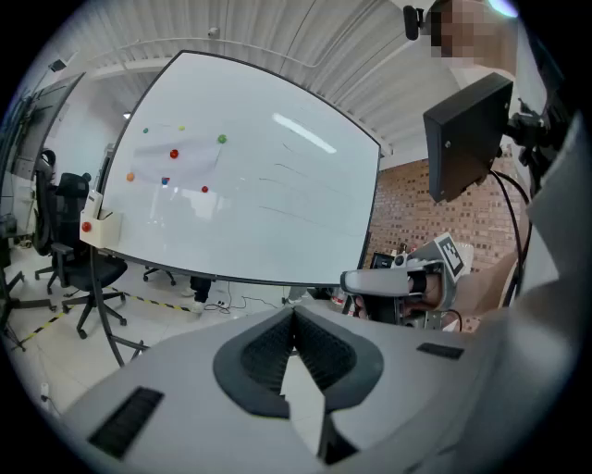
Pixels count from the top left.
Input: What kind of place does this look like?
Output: An office or workshop room
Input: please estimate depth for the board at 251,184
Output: About 49.1 cm
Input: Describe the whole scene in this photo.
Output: A wide fisheye view shows a room with a large tilted whiteboard that has several colourful round magnets on it. A grey gripper with dark ribbed jaws is at the bottom, and black office chairs stand on the left. On the right are a person with a blurred face, a dark screen-like panel on a mount and a brick wall.
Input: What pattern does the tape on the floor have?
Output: Yellow and black stripes
